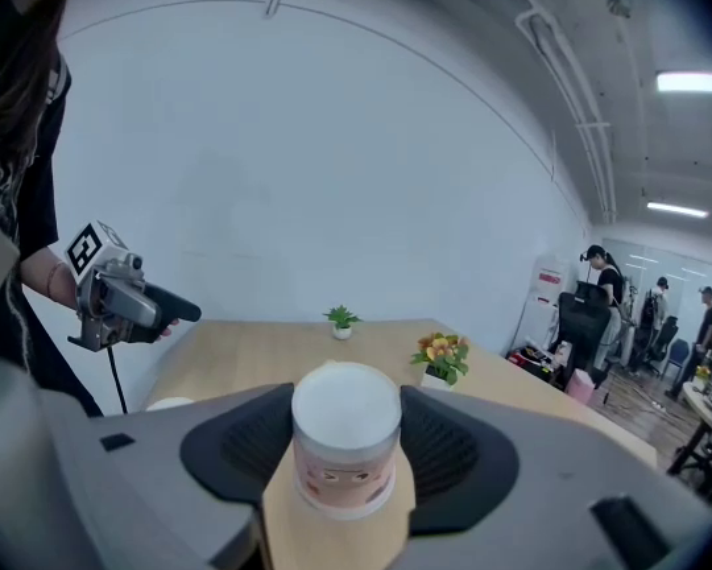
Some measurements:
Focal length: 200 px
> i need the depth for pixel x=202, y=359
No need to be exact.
39 cm.
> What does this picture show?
It shows a gripper holding a white and pink container over a wooden table with two small potted plants, with people in the room around it.
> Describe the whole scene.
A gripper with black finger pads holds a white and pink container with a face on it above a light wooden table. Two small potted plants stand on the table, one green and one with orange and yellow flowers, and a person on the left holds another gripper device. On the right, several people stand farther back in a room with chairs and ceiling lights.
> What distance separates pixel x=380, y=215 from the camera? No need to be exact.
It's about 81 cm away.
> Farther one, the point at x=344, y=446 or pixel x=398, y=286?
Farther: pixel x=398, y=286
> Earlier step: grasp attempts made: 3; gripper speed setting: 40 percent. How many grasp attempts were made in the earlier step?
3 attempts
